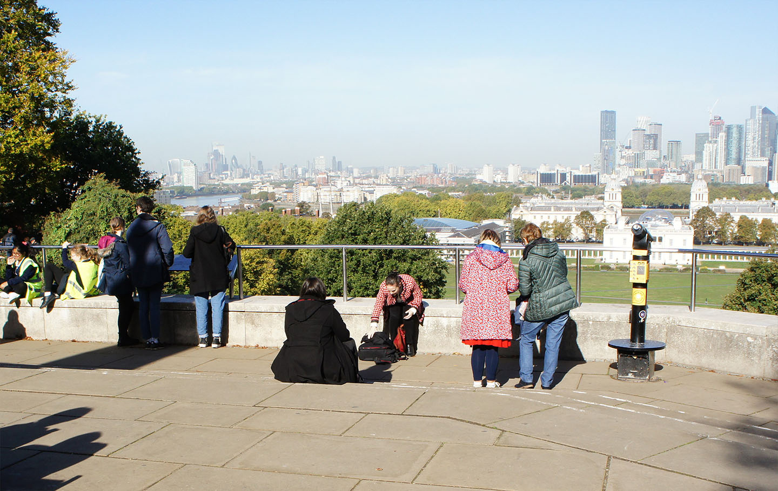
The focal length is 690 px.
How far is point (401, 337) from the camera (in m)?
8.281
